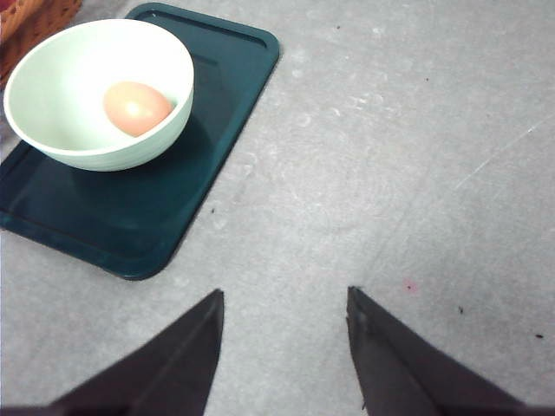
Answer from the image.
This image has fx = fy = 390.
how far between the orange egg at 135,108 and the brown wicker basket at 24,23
approx. 0.135 m
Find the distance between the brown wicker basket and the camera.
approx. 0.334 m
